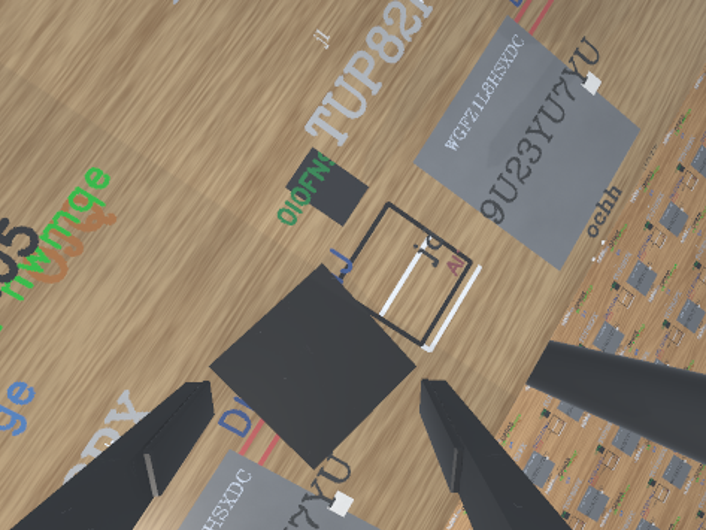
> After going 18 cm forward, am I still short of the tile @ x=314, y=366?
no
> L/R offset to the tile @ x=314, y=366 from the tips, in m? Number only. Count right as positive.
-0.011
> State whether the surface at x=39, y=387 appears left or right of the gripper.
left
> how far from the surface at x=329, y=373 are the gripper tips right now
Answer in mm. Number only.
101
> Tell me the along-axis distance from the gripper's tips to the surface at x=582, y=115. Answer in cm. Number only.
17.3
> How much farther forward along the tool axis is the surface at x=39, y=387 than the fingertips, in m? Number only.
0.071
